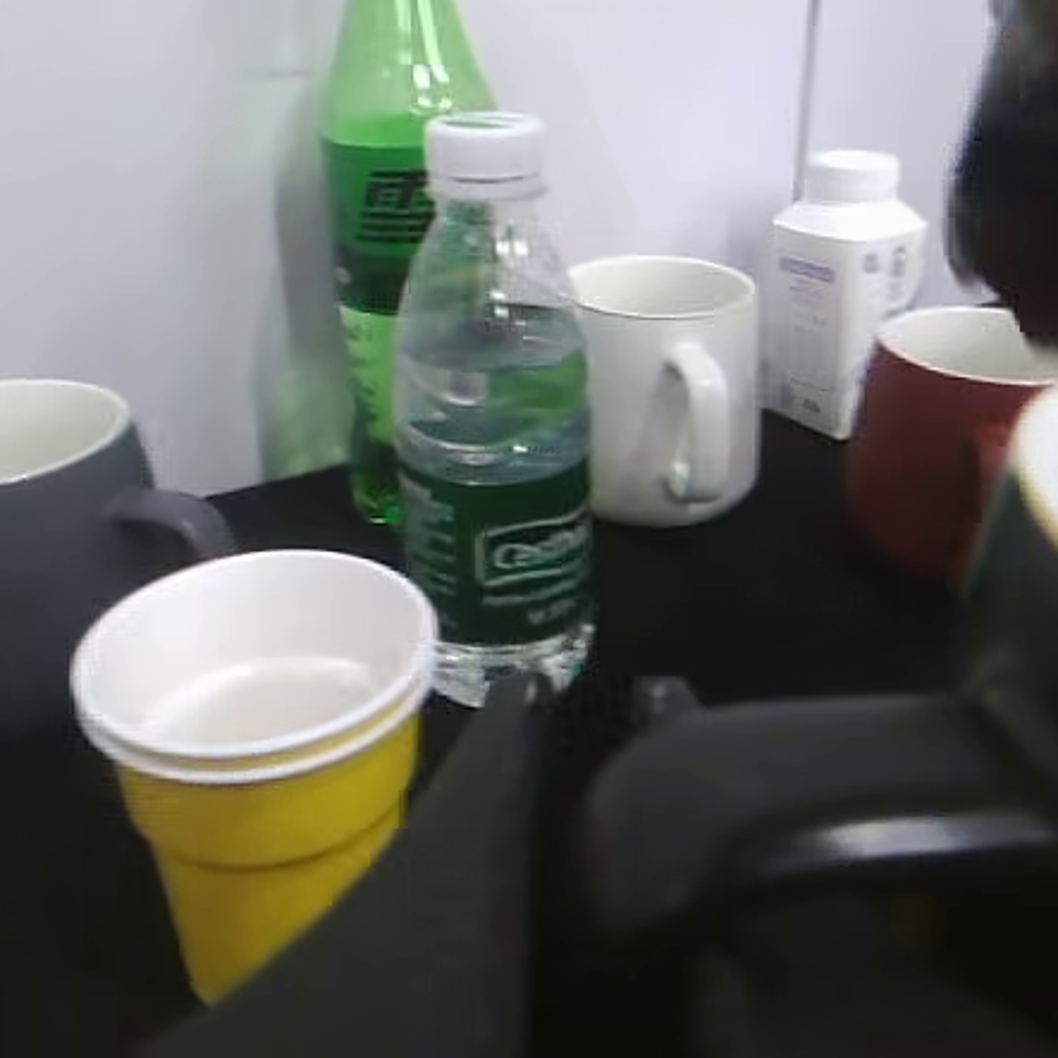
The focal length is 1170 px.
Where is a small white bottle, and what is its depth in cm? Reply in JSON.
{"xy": [844, 247], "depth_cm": 53.3}
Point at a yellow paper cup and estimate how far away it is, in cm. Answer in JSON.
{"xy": [251, 689], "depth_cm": 26.7}
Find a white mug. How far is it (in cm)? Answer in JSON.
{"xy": [669, 323], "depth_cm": 43.5}
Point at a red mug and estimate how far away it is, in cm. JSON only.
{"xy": [946, 376], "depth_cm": 39.7}
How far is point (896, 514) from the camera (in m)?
0.422
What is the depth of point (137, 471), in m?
0.350
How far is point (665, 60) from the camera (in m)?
0.541
